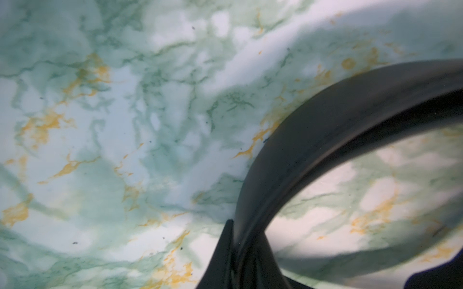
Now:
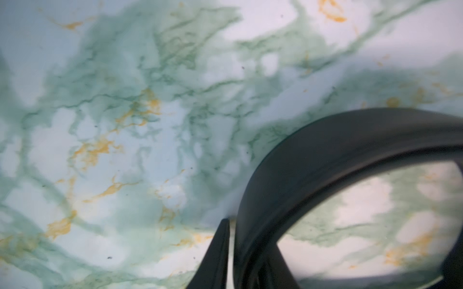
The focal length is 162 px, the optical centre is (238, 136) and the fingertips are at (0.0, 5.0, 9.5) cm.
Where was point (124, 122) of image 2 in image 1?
[73, 92]
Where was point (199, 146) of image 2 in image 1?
[156, 117]
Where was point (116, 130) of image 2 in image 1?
[64, 102]
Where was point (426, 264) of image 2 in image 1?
[389, 230]
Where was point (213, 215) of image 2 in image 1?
[178, 191]
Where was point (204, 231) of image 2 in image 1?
[170, 209]
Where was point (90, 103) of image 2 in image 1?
[32, 71]
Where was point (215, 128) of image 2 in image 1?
[170, 96]
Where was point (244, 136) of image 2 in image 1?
[202, 105]
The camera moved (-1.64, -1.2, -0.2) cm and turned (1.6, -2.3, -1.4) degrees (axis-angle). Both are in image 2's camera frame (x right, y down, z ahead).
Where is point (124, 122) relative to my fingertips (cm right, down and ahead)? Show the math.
Same point in image 1: (73, 92)
Lens distortion: small
With the camera's turn undone = (73, 92) rotated by (-1.6, 2.3, 1.4) degrees = (88, 95)
Parallax in x = 88 - 124 = -36 px
Pixels from centre = 88 - 238 = -150 px
Depth = (focal length · move right - pixels from centre · move ahead) / parallax = (162 · (-1.64) - (-150) · (-0.2)) / (-36) = (-265.68 - 30) / (-36) = -295.68 / (-36) = 8.2 cm
Right of the camera = (x - centre x) · depth / focal length = (124 - 238) · 8.2 / 162 = -5.8 cm
Down from the camera = (y - centre y) · depth / focal length = (122 - 136) · 8.2 / 162 = -0.7 cm
From the fingertips = (right, down, depth) - fingertips = (-5.8, -0.7, 8.2) - (0.0, 5.0, 9.5) = (-5.8, -5.7, -1.3) cm
Between the fingers? no
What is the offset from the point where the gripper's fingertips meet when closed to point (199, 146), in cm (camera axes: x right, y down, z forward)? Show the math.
Same point in image 1: (156, 117)
Lens distortion: small
With the camera's turn undone = (156, 117) rotated by (-1.6, 2.3, 1.4) degrees = (165, 120)
Parallax in x = 165 - 199 = -34 px
Pixels from centre = 165 - 238 = -73 px
Depth = (focal length · move right - pixels from centre · move ahead) / parallax = (162 · (-1.64) - (-73) · (-0.2)) / (-34) = (-265.68 - 14.6) / (-34) = -280.28 / (-34) = 8.2 cm
Right of the camera = (x - centre x) · depth / focal length = (199 - 238) · 8.2 / 162 = -2.0 cm
Down from the camera = (y - centre y) · depth / focal length = (146 - 136) · 8.2 / 162 = 0.5 cm
From the fingertips = (right, down, depth) - fingertips = (-2.0, 0.5, 8.2) - (0.0, 5.0, 9.5) = (-2.0, -4.5, -1.3) cm
Between the fingers? no
